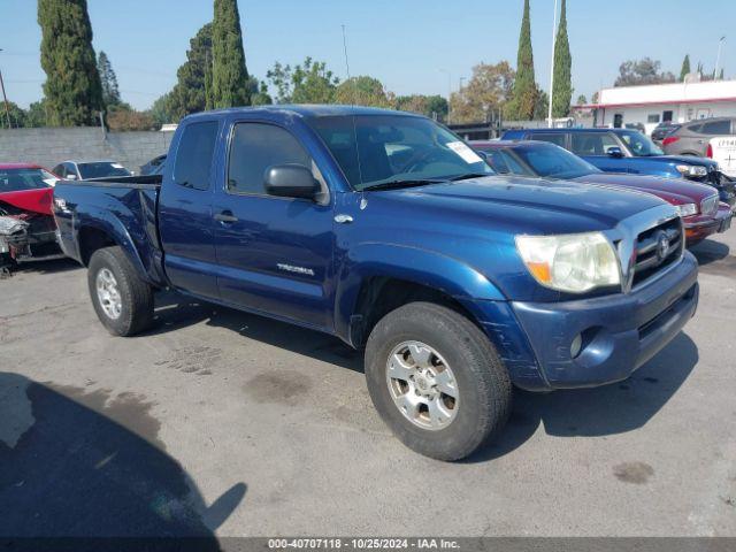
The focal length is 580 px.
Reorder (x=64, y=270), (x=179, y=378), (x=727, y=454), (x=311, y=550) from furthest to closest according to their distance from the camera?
(x=64, y=270)
(x=179, y=378)
(x=727, y=454)
(x=311, y=550)

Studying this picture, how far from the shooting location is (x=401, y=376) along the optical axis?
10.8 ft

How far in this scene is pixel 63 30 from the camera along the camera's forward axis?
75.8 feet

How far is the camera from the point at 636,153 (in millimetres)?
9836

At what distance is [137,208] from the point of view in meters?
4.90

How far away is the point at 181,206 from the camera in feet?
14.7

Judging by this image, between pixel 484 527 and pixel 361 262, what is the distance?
150 centimetres

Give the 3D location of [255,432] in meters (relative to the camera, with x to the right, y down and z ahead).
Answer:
(-0.70, 0.98, 3.64)

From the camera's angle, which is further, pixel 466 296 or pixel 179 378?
pixel 179 378

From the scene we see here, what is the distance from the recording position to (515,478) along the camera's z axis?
10.0 ft

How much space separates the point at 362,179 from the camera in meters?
3.63

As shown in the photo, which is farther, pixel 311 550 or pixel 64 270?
pixel 64 270

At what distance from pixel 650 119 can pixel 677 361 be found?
51.6 metres

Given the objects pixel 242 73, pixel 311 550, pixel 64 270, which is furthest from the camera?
pixel 242 73

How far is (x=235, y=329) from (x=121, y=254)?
1244 mm

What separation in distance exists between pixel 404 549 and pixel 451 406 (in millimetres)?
847

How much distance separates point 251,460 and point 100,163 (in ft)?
41.9

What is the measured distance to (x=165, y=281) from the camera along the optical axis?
4.93m

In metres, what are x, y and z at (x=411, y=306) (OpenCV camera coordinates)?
(0.24, 0.17, 3.23)

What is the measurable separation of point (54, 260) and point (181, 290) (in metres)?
5.84

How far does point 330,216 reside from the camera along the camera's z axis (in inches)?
138

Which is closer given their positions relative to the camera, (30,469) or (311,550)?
(311,550)

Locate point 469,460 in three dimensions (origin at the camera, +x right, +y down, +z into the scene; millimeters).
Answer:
(566, 1027, 3234)
